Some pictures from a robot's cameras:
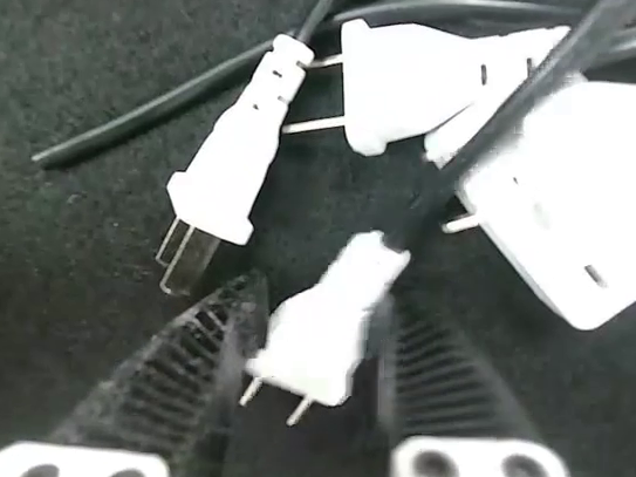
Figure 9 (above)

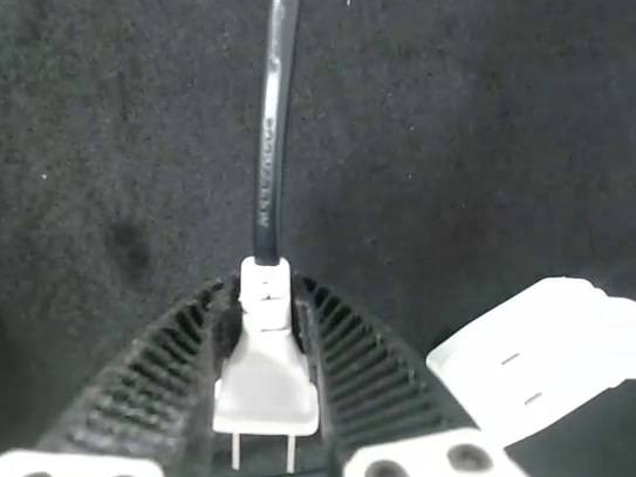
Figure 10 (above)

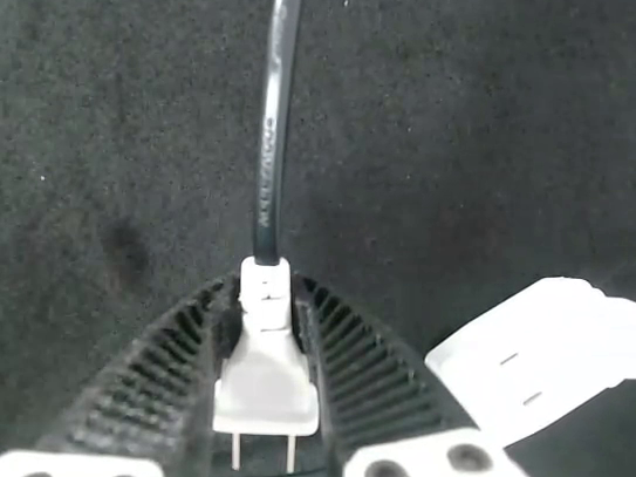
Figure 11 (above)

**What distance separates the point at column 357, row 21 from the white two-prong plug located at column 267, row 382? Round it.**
approximately 0.11 m

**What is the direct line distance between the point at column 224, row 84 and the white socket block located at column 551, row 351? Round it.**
approximately 0.12 m

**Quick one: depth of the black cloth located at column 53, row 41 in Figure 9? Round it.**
approximately 0.10 m

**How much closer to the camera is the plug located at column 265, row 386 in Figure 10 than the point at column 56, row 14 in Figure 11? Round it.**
0.04 m

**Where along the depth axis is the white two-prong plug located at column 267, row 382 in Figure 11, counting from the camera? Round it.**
approximately 0.13 m

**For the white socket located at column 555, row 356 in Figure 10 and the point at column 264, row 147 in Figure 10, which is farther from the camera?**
the white socket located at column 555, row 356 in Figure 10

